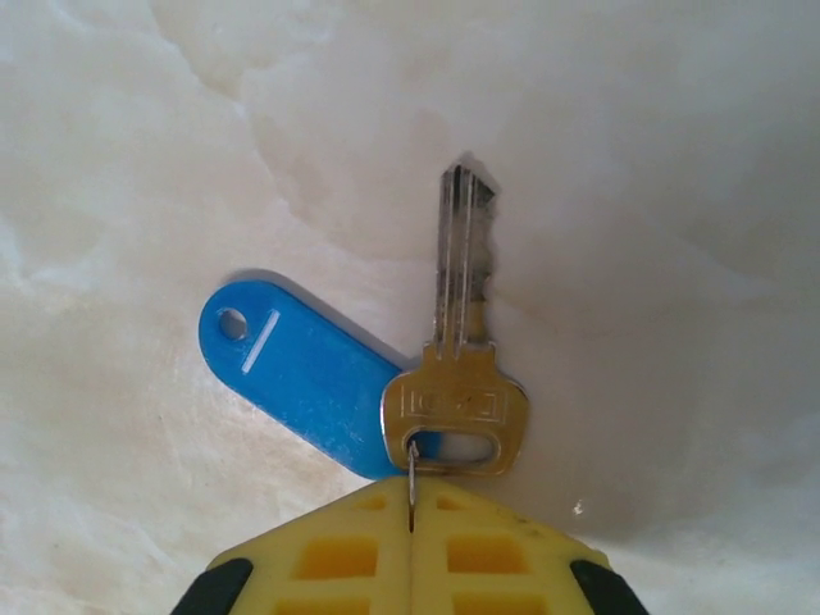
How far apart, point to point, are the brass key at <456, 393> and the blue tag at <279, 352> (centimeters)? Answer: I get 3.3 cm.
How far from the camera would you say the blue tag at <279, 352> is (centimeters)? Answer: That's 9.2 cm.
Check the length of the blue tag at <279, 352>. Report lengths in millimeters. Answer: I'd say 38 mm.
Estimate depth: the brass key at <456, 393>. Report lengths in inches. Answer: 3.4 in from the camera.
